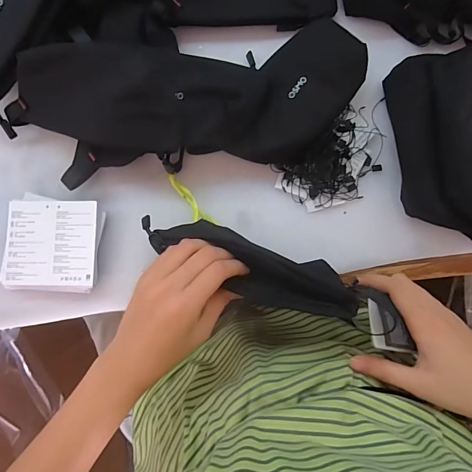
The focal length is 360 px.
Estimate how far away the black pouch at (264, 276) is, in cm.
33.6
